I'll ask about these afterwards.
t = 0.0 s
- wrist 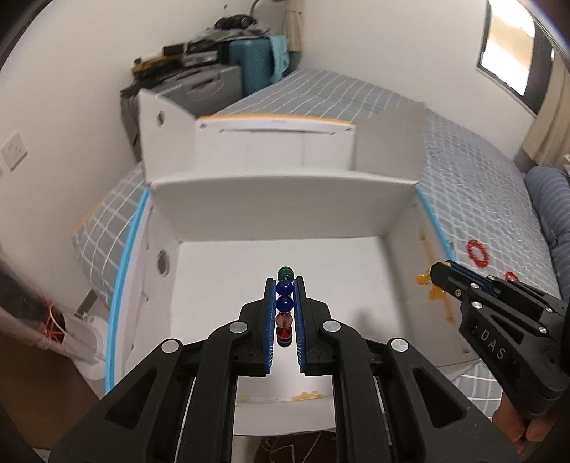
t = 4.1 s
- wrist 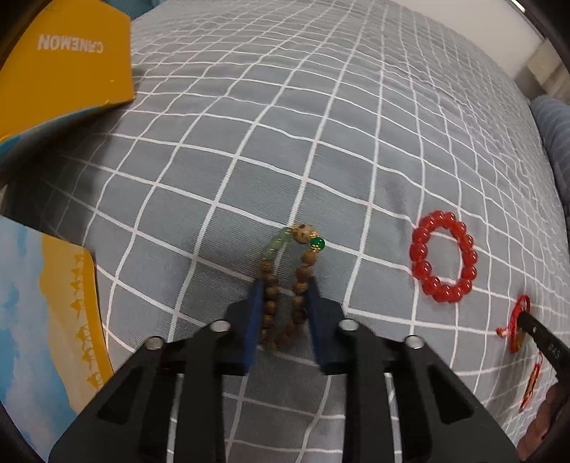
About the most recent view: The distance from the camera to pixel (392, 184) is six inches.
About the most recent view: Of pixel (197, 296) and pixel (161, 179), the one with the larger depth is pixel (161, 179).
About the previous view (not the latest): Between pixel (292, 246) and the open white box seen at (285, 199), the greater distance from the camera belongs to pixel (292, 246).
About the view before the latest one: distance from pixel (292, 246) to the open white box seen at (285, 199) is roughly three inches
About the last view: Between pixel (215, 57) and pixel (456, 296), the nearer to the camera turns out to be pixel (456, 296).
